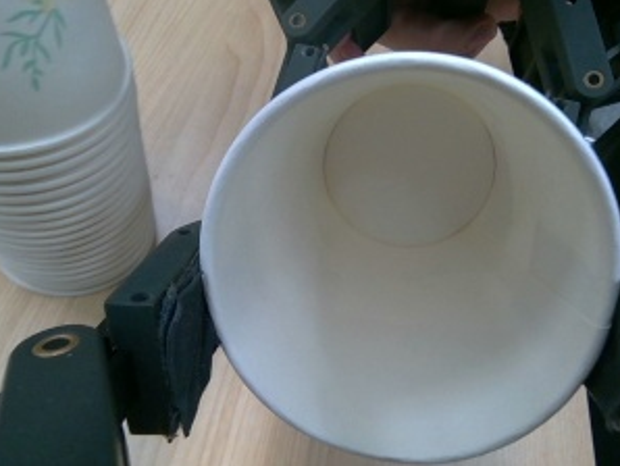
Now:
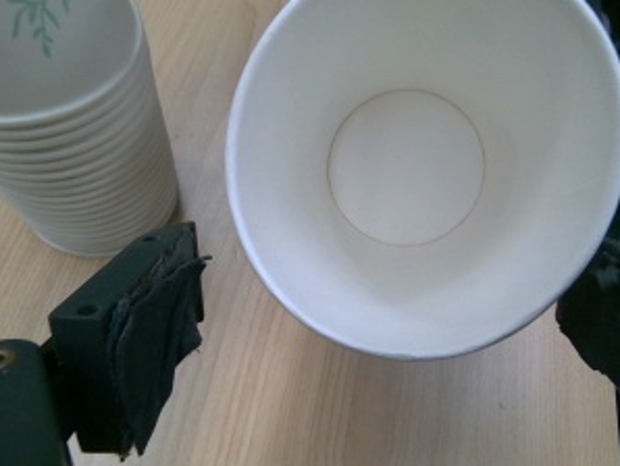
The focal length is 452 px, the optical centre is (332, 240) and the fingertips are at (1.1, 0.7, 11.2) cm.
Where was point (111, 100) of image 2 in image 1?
[94, 136]
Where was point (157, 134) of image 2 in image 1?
[137, 172]
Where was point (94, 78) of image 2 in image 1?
[80, 113]
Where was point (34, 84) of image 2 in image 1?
[18, 115]
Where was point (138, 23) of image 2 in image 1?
[127, 64]
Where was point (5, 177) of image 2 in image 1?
out of view
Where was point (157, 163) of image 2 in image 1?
[135, 201]
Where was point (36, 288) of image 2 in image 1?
out of view
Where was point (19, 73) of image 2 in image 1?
[4, 104]
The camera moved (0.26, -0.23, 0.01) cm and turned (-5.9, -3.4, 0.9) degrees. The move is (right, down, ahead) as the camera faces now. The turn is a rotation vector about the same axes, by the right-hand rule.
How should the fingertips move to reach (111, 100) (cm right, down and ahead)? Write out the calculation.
Match in image 1: (94, 136)
Lens distortion: small
Corrected for the turn = (94, 136) rotated by (5.9, 3.4, -0.9) degrees = (119, 93)
Parallax in x = 119 - 111 = 8 px, too small to triangulate
Depth by eye ≈ 14.0 cm
Right of the camera = (x - centre x) · depth / focal length = (111 - 332) · 14.0 / 452 = -6.8 cm
Down from the camera = (y - centre y) · depth / focal length = (100 - 240) · 14.0 / 452 = -4.3 cm
From the fingertips = (right, down, depth) - fingertips = (-6.8, -4.3, 14.0) - (1.1, 0.7, 11.2) = (-7.9, -5.0, 2.8) cm
Would the fingertips close on that exact spot? no
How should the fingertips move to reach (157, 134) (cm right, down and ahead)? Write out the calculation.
Match in image 1: (137, 172)
Lens distortion: small
Corrected for the turn = (137, 172) rotated by (5.9, 3.4, -0.9) degrees = (163, 129)
Parallax in x = 163 - 157 = 6 px, too small to triangulate
Depth by eye ≈ 17.6 cm
Right of the camera = (x - centre x) · depth / focal length = (157 - 332) · 17.6 / 452 = -6.8 cm
Down from the camera = (y - centre y) · depth / focal length = (134 - 240) · 17.6 / 452 = -4.1 cm
From the fingertips = (right, down, depth) - fingertips = (-6.8, -4.1, 17.6) - (1.1, 0.7, 11.2) = (-7.9, -4.8, 6.4) cm
Would the fingertips close on that exact spot? no
